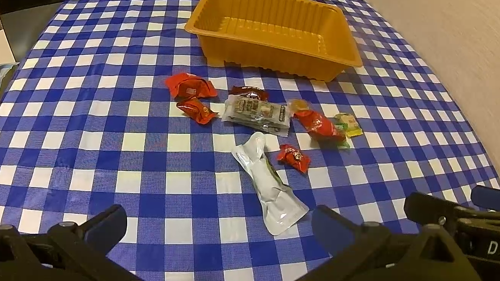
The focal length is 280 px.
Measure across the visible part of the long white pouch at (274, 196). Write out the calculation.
Real size ≈ 11.1 cm
Opposite edges: (243, 143), (292, 226)
Size in pixels = sqrt((292 - 243)^2 + (226 - 143)^2) = 96 px
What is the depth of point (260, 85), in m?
0.427
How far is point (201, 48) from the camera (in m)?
0.479
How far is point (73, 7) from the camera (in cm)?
55.4
